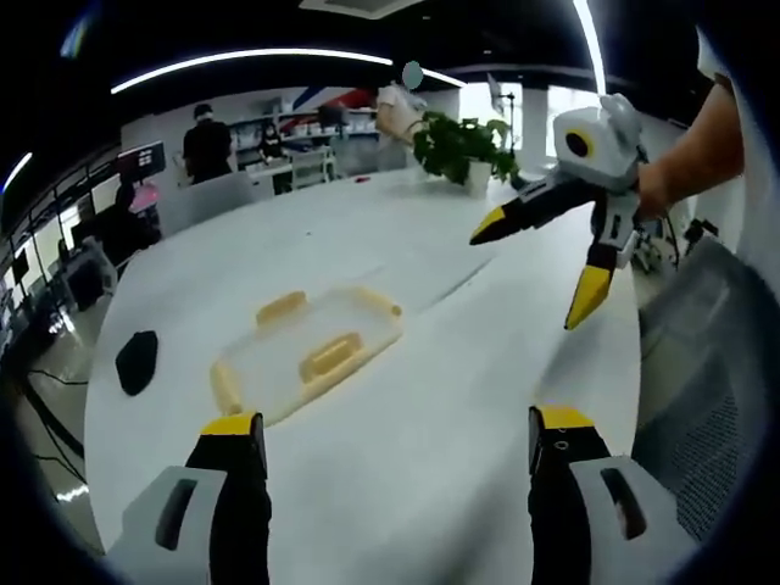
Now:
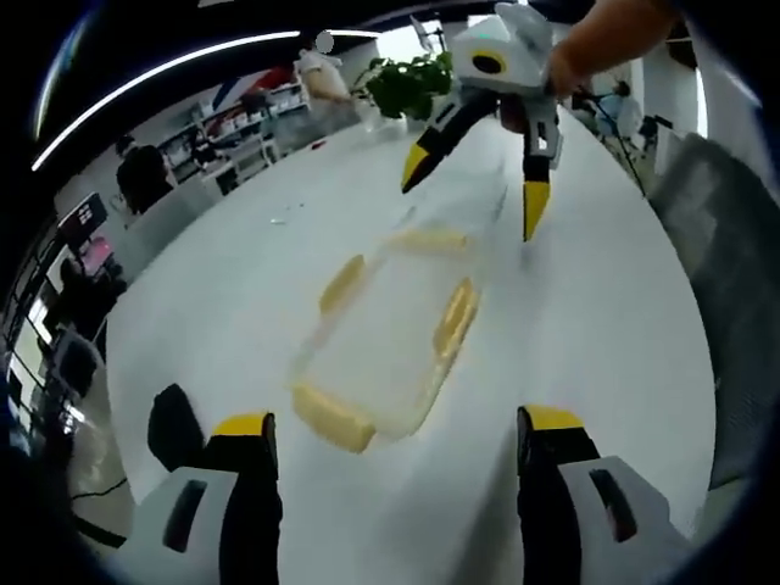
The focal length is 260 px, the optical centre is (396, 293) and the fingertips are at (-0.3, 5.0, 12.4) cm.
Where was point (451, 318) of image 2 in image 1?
[319, 361]
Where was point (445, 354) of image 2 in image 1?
[310, 384]
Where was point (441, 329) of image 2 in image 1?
[307, 365]
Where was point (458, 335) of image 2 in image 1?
[330, 376]
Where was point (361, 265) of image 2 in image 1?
[302, 300]
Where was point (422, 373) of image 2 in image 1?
[291, 391]
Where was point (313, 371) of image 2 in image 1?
[235, 362]
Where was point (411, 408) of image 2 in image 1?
[276, 410]
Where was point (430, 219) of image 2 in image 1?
[387, 281]
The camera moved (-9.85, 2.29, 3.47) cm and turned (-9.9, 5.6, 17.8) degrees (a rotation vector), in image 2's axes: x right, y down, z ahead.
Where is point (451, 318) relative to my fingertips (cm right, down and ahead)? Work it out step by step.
Same point in image 1: (319, 361)
Lens distortion: small
Corrected for the turn = (319, 361) rotated by (9.9, -5.6, -17.8) degrees = (312, 340)
Shift in x = 312 - 451 = -139 px
Pixels from centre = 312 - 396 = -84 px
Depth = (focal length · move right - pixels from centre · move ahead) / shift = (260 · (-9.85) - (-84) · 3.47) / (-139) = (-2561 - (-291.48)) / (-139) = -2269.52 / (-139) = 16.3 cm
Right of the camera = (x - centre x) · depth / focal length = (451 - 396) · 16.3 / 260 = 3.4 cm
Down from the camera = (y - centre y) · depth / focal length = (318 - 293) · 16.3 / 260 = 1.6 cm
From the fingertips = (right, down, depth) - fingertips = (3.4, 1.6, 16.3) - (-0.3, 5.0, 12.4) = (3.7, -3.4, 3.9) cm
Between the fingers? no
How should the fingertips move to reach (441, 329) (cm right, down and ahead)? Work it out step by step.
Same point in image 1: (307, 365)
Lens distortion: small
Corrected for the turn = (307, 365) rotated by (9.9, -5.6, -17.8) degrees = (302, 348)
Shift in x = 302 - 441 = -139 px
Pixels from centre = 302 - 396 = -94 px
Depth = (focal length · move right - pixels from centre · move ahead) / shift = (260 · (-9.85) - (-94) · 3.47) / (-139) = (-2561 - (-326.18)) / (-139) = -2234.82 / (-139) = 16.1 cm
Right of the camera = (x - centre x) · depth / focal length = (441 - 396) · 16.1 / 260 = 2.8 cm
Down from the camera = (y - centre y) · depth / focal length = (329 - 293) · 16.1 / 260 = 2.2 cm
From the fingertips = (right, down, depth) - fingertips = (2.8, 2.2, 16.1) - (-0.3, 5.0, 12.4) = (3.1, -2.8, 3.7) cm
Between the fingers? no
